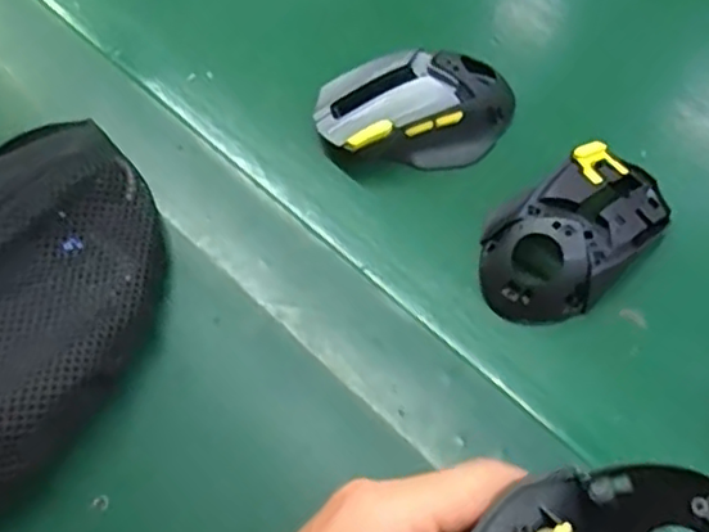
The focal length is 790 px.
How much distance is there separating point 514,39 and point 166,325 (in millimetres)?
1124

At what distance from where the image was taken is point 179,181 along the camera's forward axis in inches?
17.68

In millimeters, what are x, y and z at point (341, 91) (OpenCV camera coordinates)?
(-8, -102, 466)

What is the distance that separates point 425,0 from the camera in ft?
4.410

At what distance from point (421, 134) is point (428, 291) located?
9.4cm

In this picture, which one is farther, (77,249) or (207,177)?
(207,177)

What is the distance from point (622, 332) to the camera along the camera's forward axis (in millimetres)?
405

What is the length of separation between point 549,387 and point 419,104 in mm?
171

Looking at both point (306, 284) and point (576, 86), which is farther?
point (576, 86)

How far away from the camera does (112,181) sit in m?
0.422

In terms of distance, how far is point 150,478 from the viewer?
1.304 ft

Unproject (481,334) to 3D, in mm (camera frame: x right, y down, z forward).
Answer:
(66, 36, 409)

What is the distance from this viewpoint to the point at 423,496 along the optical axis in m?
0.234

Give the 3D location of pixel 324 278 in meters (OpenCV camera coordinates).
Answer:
(-0.016, 0.006, 0.412)

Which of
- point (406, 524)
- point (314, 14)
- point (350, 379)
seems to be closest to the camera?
point (406, 524)

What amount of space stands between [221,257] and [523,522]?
0.802ft

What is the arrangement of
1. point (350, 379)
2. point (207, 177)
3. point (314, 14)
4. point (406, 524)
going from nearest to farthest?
point (406, 524)
point (350, 379)
point (207, 177)
point (314, 14)

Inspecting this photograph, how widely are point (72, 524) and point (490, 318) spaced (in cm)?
22.9

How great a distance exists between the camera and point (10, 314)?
1.235 ft

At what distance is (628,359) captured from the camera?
396 mm

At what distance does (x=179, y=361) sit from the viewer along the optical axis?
0.404 meters

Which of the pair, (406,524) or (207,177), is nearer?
(406,524)

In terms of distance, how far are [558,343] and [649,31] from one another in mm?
1050
